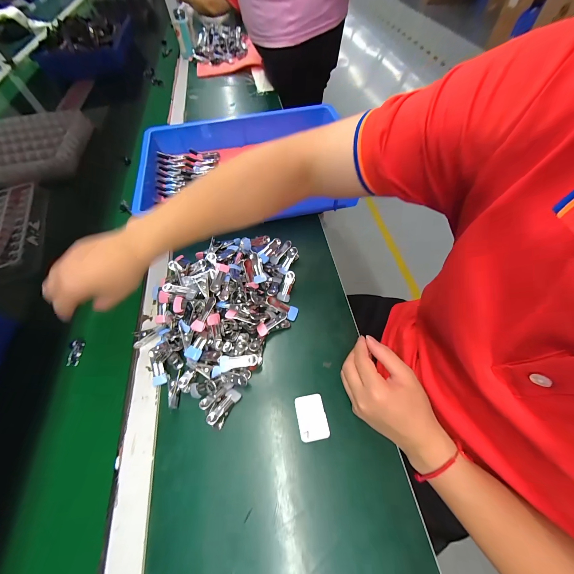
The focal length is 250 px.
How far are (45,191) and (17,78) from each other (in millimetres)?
892

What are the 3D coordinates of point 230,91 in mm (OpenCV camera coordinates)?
(-190, -660, 828)

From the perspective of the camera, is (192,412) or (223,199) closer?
(223,199)

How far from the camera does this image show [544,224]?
0.178m

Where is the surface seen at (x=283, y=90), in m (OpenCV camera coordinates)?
(-0.012, -0.674, 0.840)

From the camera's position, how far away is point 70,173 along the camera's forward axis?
624 millimetres

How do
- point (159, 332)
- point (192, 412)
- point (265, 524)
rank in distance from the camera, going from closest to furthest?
point (265, 524), point (192, 412), point (159, 332)

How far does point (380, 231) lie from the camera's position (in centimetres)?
83.0

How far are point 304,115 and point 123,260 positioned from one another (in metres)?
0.529

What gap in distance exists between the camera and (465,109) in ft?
0.622

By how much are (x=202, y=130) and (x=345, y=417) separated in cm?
65.9

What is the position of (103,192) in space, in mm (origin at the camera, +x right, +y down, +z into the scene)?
(-521, -267, 695)

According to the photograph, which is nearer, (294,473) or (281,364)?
(294,473)

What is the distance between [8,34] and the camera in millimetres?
1116

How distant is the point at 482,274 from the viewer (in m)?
0.227

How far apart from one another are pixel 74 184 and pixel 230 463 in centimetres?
77.5

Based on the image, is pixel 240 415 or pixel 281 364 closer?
pixel 240 415

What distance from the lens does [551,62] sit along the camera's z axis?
156 millimetres

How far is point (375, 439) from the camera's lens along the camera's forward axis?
315 mm

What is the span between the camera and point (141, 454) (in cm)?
31.0

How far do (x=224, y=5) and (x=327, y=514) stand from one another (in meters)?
1.702

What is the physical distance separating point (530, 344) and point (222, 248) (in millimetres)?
424

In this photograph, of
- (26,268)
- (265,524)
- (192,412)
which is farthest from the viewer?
(26,268)
